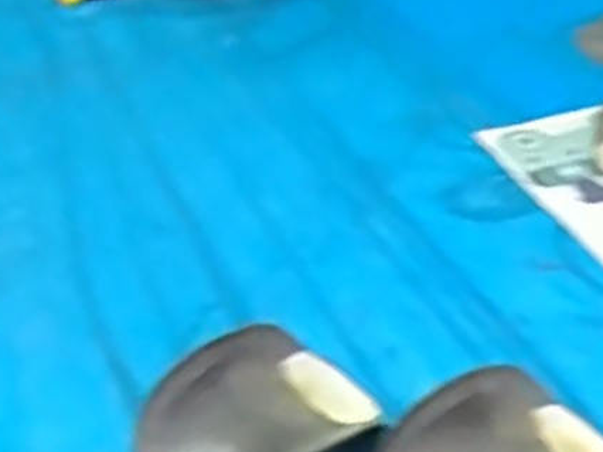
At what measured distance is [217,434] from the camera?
0.60 metres

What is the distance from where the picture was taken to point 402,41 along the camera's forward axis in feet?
3.75

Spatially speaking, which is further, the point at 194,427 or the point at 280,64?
the point at 280,64

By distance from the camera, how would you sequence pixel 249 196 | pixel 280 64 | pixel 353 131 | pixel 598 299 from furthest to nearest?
pixel 280 64, pixel 353 131, pixel 249 196, pixel 598 299

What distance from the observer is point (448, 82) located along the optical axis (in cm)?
102.8

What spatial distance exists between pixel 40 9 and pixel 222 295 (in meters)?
0.67

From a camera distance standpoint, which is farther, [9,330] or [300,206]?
[300,206]

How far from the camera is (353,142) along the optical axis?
3.056 feet

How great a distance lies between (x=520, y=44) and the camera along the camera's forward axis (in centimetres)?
109.8

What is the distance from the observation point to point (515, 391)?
1.953 ft

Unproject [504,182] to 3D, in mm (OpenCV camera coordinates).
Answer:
(166, -36, 853)

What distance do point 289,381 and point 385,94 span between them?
1.505ft

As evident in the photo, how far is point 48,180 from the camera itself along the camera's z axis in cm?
91.7

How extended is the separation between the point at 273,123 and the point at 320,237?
7.95 inches

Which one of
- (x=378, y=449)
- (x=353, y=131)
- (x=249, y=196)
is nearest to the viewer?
(x=378, y=449)

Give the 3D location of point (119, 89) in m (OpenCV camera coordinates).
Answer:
(-0.183, -0.137, 1.060)

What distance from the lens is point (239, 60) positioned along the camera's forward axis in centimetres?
112.0

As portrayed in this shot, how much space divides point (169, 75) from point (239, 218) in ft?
1.00

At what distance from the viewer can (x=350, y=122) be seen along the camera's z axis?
0.97m

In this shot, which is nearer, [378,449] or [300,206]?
[378,449]

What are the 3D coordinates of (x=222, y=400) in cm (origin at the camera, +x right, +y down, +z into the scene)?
(-4.5, 10.0, 60.8)

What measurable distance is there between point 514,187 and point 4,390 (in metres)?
0.42

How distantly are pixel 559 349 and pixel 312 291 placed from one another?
0.585 ft
